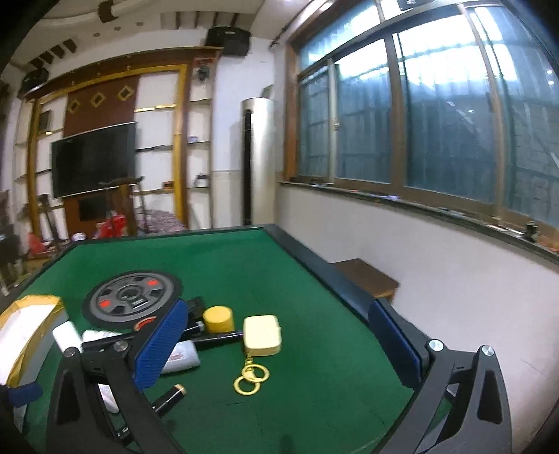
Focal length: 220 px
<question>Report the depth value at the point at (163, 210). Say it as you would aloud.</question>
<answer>Two hundred eight centimetres</answer>
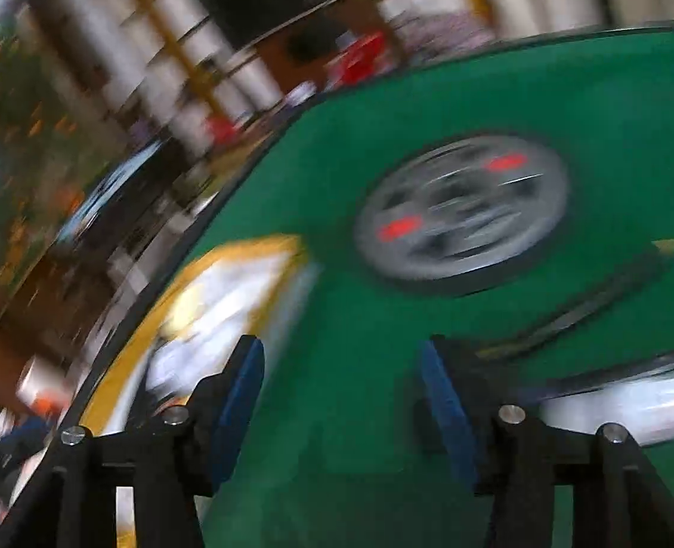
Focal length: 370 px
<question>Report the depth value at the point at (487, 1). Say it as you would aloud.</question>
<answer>One hundred forty-seven centimetres</answer>
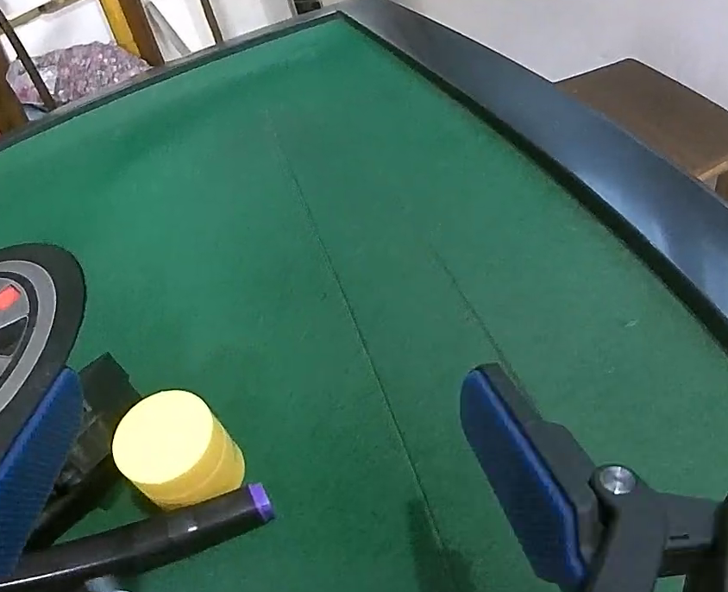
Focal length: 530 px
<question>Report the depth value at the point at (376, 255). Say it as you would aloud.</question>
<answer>Twenty-six centimetres</answer>
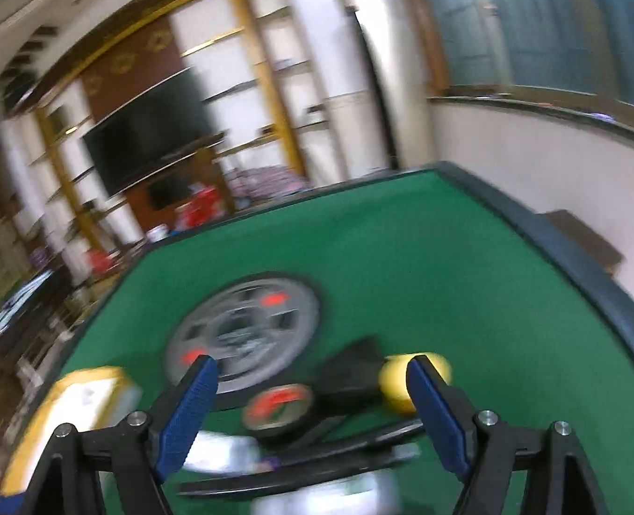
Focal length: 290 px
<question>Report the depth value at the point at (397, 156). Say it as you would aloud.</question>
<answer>One hundred seventy-eight centimetres</answer>
